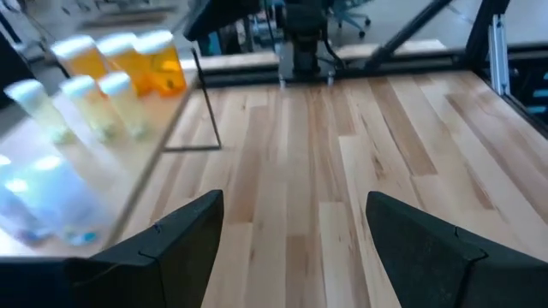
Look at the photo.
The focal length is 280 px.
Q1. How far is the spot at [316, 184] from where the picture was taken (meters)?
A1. Roughly 0.404 m from the viewpoint.

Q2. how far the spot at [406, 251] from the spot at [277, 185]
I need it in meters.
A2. 0.332 m or so.

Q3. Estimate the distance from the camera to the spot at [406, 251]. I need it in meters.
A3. It's 0.081 m away.

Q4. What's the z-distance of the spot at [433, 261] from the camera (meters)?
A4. I'd estimate 0.070 m.

